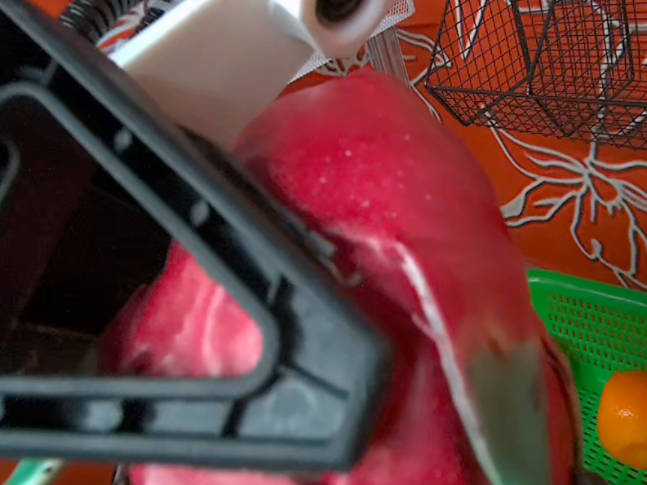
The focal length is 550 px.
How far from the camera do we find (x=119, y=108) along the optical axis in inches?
3.02

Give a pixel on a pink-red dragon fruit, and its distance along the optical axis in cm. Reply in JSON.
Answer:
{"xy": [400, 266], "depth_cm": 7.3}

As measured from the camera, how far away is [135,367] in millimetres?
81

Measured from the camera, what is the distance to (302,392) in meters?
0.065

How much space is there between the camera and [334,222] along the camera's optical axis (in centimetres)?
7.8

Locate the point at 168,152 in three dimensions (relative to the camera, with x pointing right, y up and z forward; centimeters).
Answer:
(-2.1, 1.2, 7.5)

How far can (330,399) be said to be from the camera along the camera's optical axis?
0.064 metres

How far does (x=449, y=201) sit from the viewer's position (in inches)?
3.20

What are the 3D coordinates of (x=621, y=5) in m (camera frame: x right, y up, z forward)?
(0.257, 0.192, 0.440)

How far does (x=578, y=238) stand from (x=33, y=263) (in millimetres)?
688

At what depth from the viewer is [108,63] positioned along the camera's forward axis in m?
0.085

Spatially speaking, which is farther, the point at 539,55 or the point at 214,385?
the point at 539,55

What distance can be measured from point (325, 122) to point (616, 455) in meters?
0.490

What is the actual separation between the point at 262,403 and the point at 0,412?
0.034 metres

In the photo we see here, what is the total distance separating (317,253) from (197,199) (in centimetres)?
1.8

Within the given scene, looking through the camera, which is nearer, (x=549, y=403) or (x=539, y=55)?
(x=549, y=403)

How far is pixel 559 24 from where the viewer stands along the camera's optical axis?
52.2cm

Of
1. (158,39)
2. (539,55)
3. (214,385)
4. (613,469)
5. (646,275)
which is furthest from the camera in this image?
(646,275)
